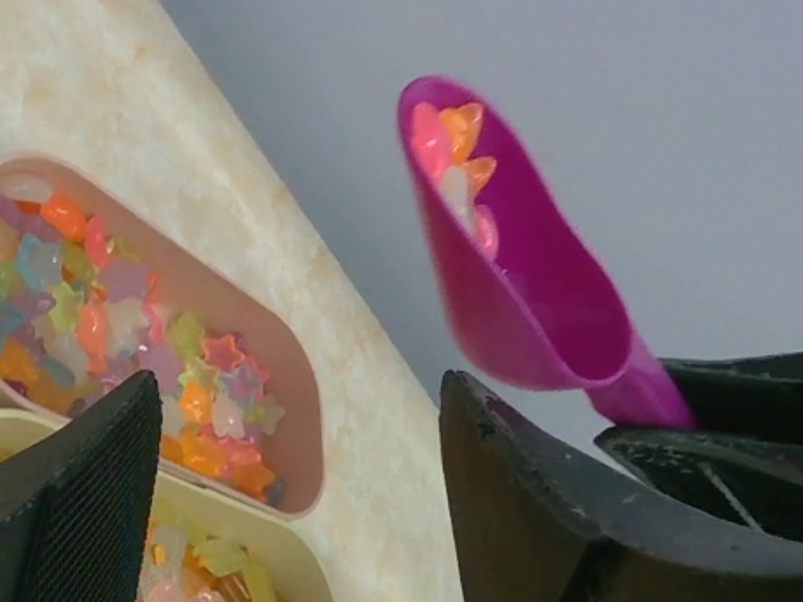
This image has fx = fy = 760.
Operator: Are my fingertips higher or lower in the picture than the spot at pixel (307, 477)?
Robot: higher
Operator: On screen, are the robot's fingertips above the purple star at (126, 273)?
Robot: no
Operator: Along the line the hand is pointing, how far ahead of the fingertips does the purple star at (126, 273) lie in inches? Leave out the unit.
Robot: 4.8
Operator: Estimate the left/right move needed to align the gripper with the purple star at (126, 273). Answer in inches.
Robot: 2.8 to the left
